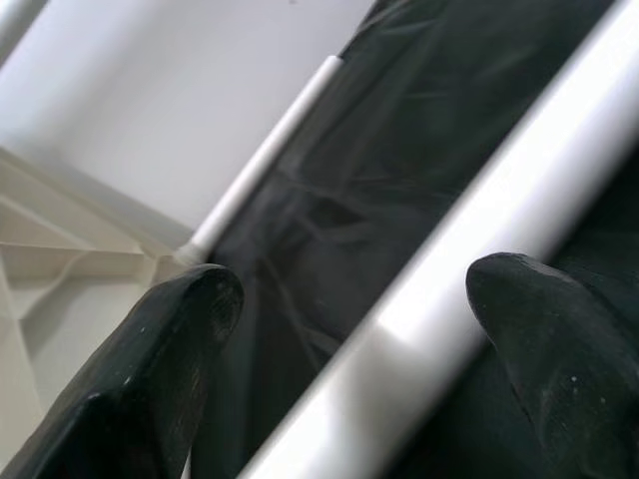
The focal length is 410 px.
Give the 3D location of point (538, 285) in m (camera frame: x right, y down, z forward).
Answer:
(0.041, 0.010, 0.075)

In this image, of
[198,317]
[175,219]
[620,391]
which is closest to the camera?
[620,391]

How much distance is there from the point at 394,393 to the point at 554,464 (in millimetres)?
58

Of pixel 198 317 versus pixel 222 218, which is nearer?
pixel 198 317

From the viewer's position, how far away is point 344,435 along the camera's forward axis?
127 millimetres

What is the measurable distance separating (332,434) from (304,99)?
2.029 ft

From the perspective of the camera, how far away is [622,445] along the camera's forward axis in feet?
0.18

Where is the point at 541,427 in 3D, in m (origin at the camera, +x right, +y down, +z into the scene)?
(0.040, 0.035, 0.072)

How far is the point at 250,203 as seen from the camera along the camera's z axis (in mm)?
657

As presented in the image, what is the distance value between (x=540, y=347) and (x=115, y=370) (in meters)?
0.07

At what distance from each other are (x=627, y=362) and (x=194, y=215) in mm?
644

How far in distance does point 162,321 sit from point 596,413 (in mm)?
69

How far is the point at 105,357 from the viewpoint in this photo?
0.06m

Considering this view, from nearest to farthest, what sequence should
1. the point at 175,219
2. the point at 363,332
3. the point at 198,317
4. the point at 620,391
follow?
1. the point at 620,391
2. the point at 198,317
3. the point at 363,332
4. the point at 175,219

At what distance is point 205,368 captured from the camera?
0.262ft

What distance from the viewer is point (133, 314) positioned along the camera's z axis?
0.07 metres

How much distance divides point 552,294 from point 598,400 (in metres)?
0.02

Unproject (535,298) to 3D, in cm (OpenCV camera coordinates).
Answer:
(4.0, 1.2, 7.5)

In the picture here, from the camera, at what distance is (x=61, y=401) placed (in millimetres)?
58

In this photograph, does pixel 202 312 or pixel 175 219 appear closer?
pixel 202 312

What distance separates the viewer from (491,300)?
0.296ft

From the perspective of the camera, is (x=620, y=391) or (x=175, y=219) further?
(x=175, y=219)

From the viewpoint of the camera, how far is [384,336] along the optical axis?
0.414 ft
